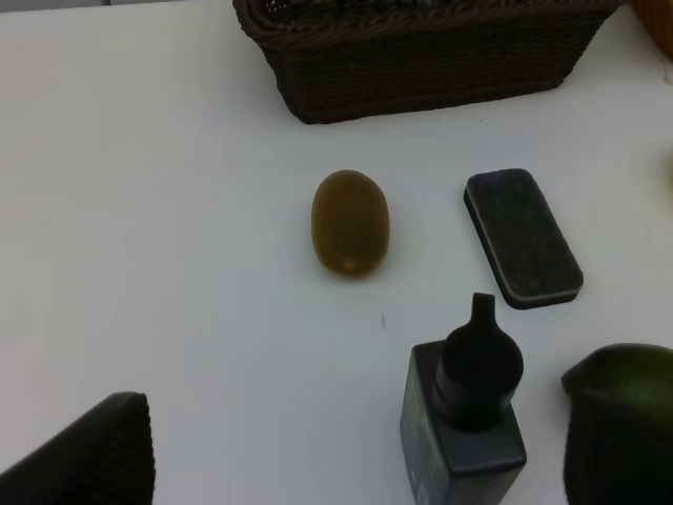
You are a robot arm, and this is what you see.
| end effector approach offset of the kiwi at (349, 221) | 299 millimeters |
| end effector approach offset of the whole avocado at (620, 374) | 195 millimeters |
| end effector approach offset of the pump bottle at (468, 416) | 117 millimeters |
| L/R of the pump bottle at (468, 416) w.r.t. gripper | right |
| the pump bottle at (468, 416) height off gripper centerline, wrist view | 90 millimeters down |
